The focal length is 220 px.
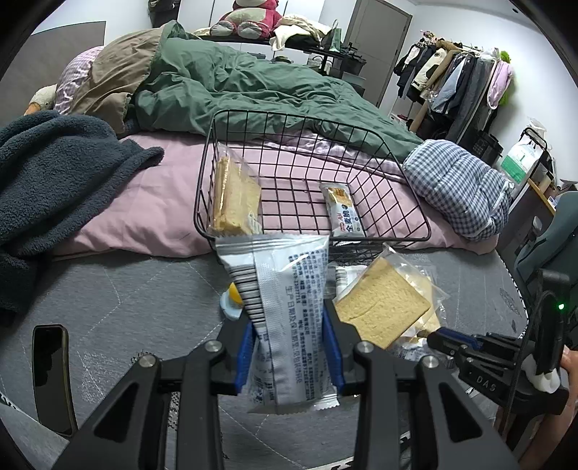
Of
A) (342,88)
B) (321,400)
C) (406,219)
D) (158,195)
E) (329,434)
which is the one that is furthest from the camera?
(342,88)

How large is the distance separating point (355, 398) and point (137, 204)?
40.5 centimetres

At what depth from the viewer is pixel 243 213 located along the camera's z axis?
271 mm

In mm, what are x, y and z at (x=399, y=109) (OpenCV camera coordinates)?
(1393, -1691, 2099)

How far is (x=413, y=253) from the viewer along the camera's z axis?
0.394m

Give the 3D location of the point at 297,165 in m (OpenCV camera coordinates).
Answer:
(0.022, -0.166, 0.433)

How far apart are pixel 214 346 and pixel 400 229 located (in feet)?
1.309

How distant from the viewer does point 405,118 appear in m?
2.071

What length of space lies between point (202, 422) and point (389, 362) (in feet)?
0.206

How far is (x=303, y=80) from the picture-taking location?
67.6 cm

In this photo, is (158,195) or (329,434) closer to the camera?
(329,434)

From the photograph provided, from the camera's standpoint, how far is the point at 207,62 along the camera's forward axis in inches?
21.91

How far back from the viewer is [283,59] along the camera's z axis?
1.402 m

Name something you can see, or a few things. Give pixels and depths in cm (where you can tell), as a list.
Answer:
- green duvet (252, 90): 63.1 cm
- black wire basket (314, 173)

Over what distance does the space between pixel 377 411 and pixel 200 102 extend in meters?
0.602

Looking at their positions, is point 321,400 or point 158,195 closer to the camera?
point 321,400

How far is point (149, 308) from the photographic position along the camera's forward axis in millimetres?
233

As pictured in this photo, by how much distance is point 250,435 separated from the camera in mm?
168
